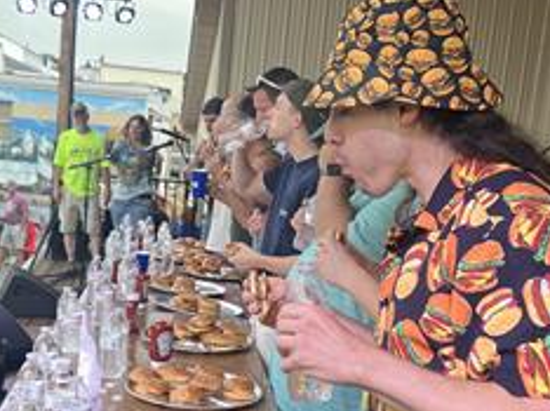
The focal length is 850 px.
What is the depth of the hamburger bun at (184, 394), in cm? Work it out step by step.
Edge pixels: (169, 395), (203, 395)
Real span ≈ 9.1 cm
Apparent span = 203 - 169 = 34 px
Depth = focal length * real span / apparent span = 850 * 9.1 / 34 = 227.5 cm
